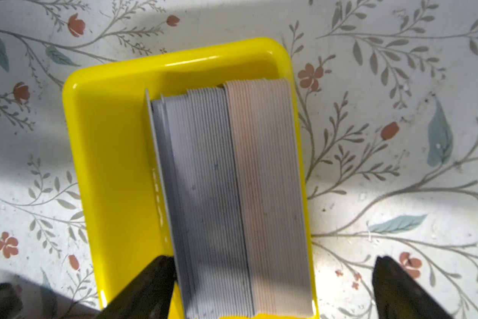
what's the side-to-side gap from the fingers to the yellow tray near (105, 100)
7.2cm to the left

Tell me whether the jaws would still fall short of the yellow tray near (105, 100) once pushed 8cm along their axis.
Nope

